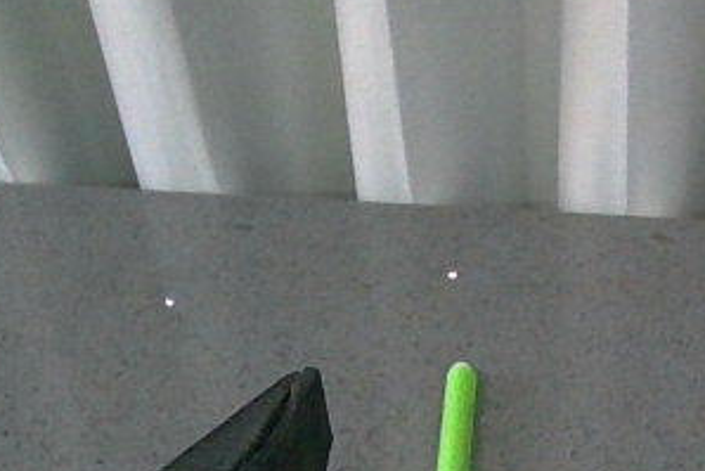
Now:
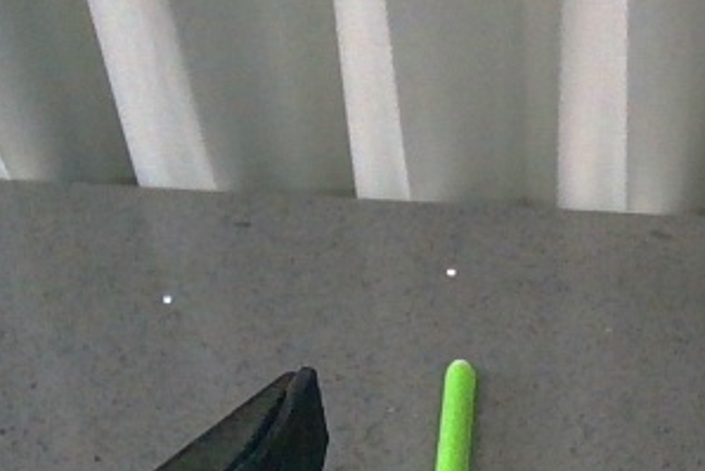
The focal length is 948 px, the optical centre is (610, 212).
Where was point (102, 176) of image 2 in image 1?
[105, 179]
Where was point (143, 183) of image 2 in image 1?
[145, 186]
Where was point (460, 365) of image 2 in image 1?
[461, 368]
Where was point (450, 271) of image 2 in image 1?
[452, 273]
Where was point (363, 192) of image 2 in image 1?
[364, 195]
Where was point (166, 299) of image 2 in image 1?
[168, 302]
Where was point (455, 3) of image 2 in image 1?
[456, 6]
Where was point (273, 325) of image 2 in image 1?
[274, 328]
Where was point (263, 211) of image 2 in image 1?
[265, 214]
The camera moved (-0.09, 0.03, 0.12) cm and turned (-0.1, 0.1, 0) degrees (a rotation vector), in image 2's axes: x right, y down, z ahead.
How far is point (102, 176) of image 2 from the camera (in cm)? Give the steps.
In image 1: (105, 179)
Lens distortion: small
Corrected for the turn = (105, 179) rotated by (0.1, -0.1, 0) degrees = (103, 177)
Shift in x = 103 − 102 = 1 px, too small to triangulate
Depth by eye ≈ 70.9 cm
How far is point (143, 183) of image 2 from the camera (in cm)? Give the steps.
In image 1: (145, 186)
Lens distortion: small
Corrected for the turn = (145, 186) rotated by (0.1, -0.1, 0) degrees = (143, 184)
Shift in y = 184 − 183 = 1 px, too small to triangulate
Depth by eye ≈ 67.8 cm
